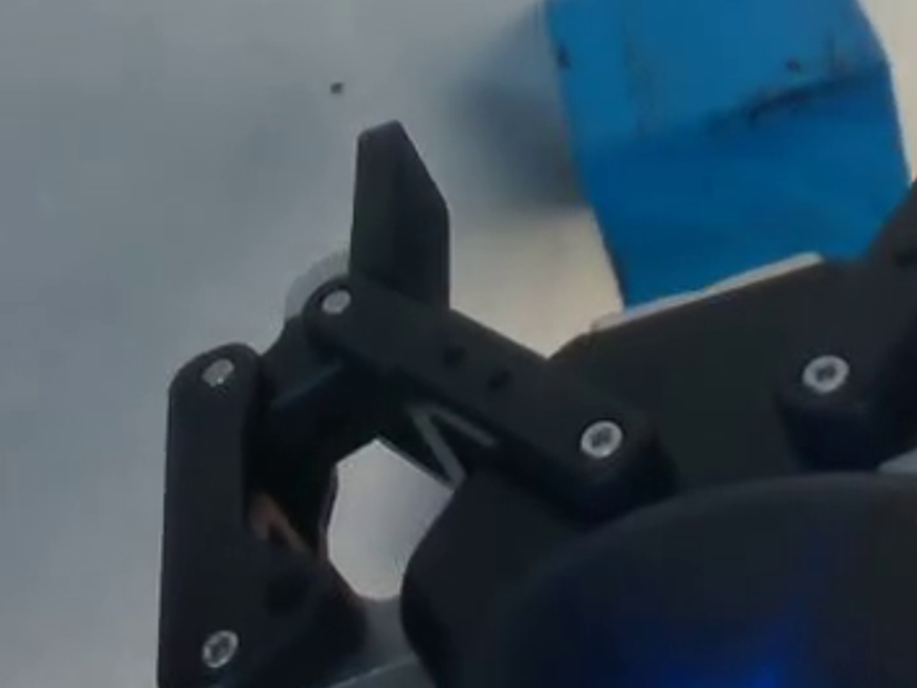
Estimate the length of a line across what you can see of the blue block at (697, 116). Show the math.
Physical size ~ 4.9 cm
Edge pixels: (570, 148), (887, 69)
Size in pixels = sqrt((887 - 570)**2 + (148 - 69)**2) = 327 px
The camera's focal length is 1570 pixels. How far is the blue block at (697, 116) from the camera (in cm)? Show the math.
Distance = focal length * physical size / size in pixels = 1570 * 4.9 / 327 = 23.5 cm
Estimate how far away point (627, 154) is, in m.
0.24
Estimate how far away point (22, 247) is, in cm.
30.7
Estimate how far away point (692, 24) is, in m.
0.26
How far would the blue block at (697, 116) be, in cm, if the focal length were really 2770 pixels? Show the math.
Distance = focal length * physical size / size in pixels = 2770 * 4.9 / 327 = 41.5 cm
